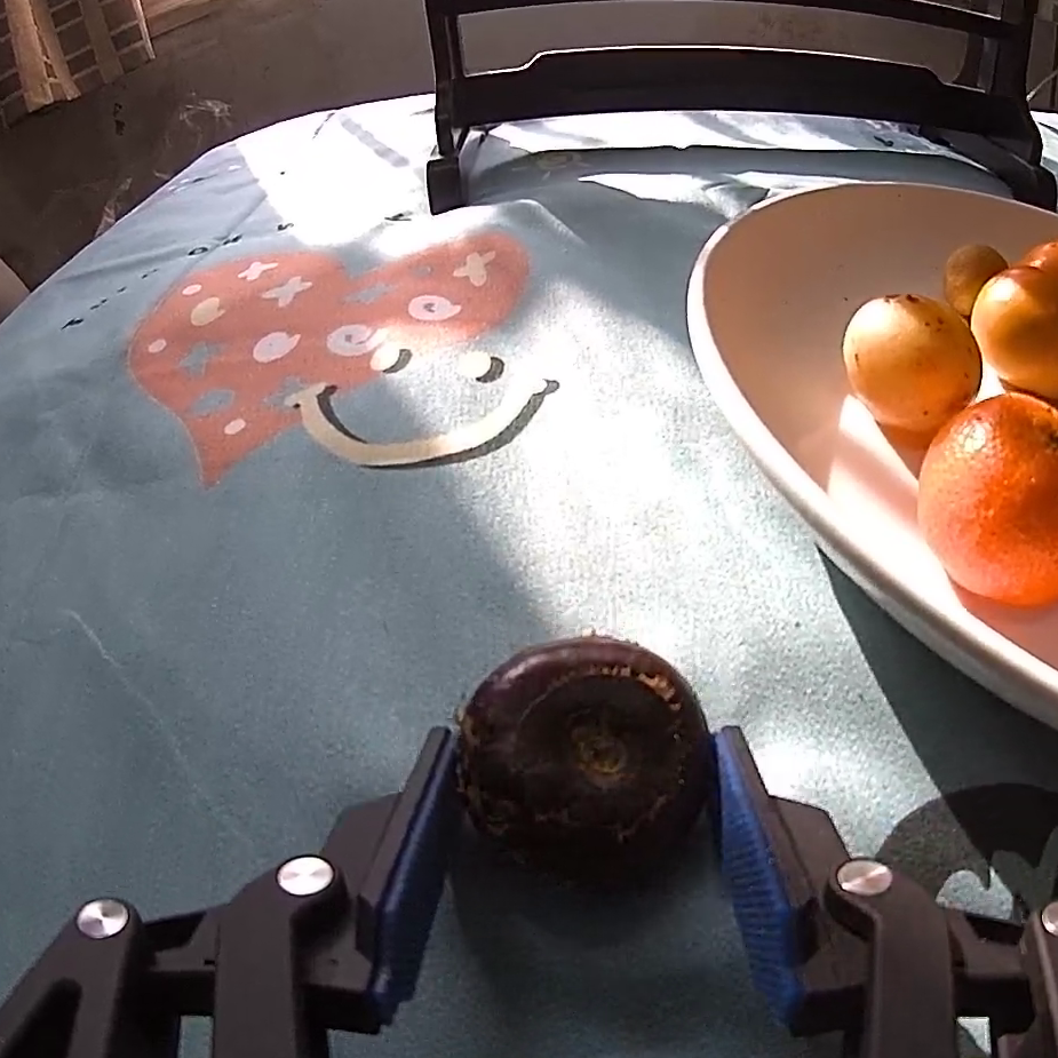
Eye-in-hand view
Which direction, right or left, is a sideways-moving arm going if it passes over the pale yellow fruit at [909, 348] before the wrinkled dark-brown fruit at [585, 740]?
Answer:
left
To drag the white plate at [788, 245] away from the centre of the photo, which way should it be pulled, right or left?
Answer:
right
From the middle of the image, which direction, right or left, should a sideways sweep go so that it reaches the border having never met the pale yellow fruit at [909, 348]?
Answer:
left
